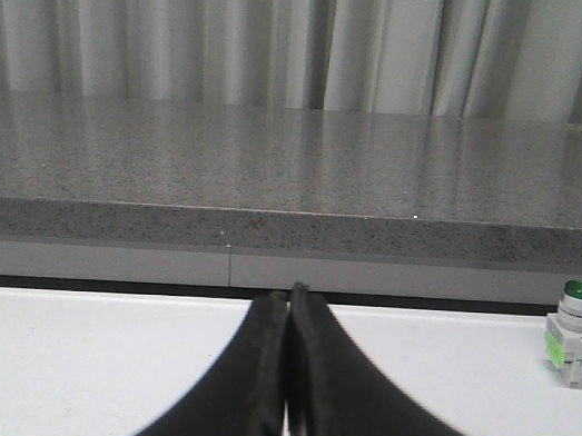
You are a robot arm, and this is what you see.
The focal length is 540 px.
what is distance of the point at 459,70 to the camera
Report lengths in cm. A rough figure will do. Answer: 107
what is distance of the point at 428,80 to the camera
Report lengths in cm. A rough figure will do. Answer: 108
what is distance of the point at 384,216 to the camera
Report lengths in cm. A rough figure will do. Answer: 52
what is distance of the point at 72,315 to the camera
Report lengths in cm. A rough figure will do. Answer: 51
